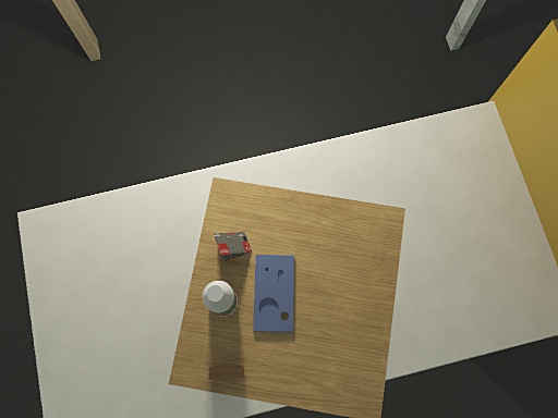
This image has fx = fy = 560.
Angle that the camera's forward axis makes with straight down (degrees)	15°
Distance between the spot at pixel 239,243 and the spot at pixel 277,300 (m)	0.14 m
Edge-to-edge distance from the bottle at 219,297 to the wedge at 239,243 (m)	0.05 m
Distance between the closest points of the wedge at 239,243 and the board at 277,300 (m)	0.01 m
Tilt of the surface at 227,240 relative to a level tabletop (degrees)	52°
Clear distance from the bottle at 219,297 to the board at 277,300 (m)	0.03 m
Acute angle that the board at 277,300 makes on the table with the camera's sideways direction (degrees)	89°
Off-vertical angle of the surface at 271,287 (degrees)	90°
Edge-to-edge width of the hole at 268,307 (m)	0.04 m
